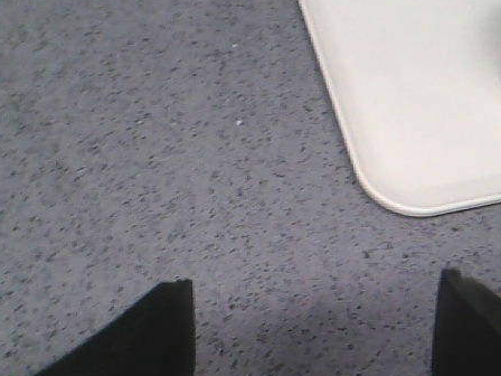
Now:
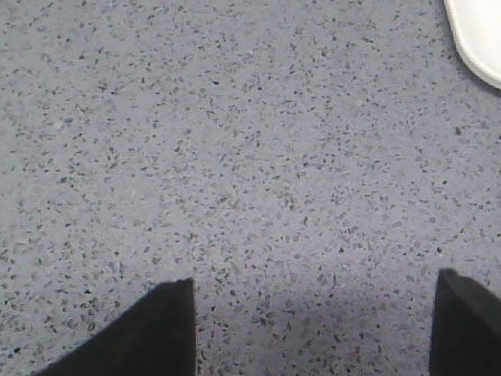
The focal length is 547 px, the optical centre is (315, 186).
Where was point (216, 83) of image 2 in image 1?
[140, 236]
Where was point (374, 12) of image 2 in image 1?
[282, 147]
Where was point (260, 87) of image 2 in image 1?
[181, 235]
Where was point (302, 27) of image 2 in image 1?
[217, 169]
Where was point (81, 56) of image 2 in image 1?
[12, 226]
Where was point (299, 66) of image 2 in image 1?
[216, 209]
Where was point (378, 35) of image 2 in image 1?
[287, 169]
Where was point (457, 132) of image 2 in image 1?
[363, 257]
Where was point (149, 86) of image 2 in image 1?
[78, 248]
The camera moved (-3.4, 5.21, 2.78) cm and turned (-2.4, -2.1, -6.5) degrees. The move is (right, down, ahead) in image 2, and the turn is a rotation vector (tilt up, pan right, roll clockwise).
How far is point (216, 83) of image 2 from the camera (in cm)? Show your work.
In image 1: (140, 236)
Lens distortion: small
Corrected for the turn = (140, 236) rotated by (2.4, 2.1, 6.5) degrees = (159, 194)
Shift in y = 194 - 83 = 111 px
Pixels from centre = 194 - 186 = 8 px
Depth = (focal length · move down - pixels from centre · move ahead) / shift = (547 · 5.21 - 8 · 2.78) / 111 = (2849.87 - 22.24) / 111 = 2827.63 / 111 = 25.5 cm
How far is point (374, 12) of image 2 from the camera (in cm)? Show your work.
In image 1: (282, 147)
Lens distortion: small
Corrected for the turn = (282, 147) rotated by (2.4, 2.1, 6.5) degrees = (308, 122)
Shift in y = 122 - 12 = 110 px
Pixels from centre = 122 - 186 = -64 px
Depth = (focal length · move down - pixels from centre · move ahead) / shift = (547 · 5.21 - (-64) · 2.78) / 110 = (2849.87 - (-177.92)) / 110 = 3027.79 / 110 = 27.5 cm
